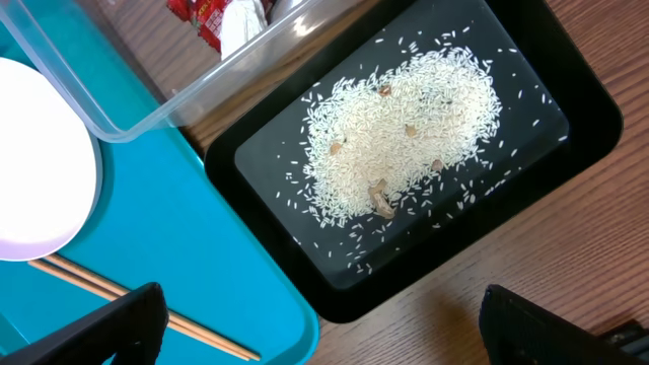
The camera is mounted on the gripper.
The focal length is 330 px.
Suppose you drive the end effector forward by 32 cm. Would you still come up short of the black tray @ <343, 293>? (Y/N)
Answer:
N
which way to nudge the arm for the black tray @ <343, 293>, left or right
Answer:
right
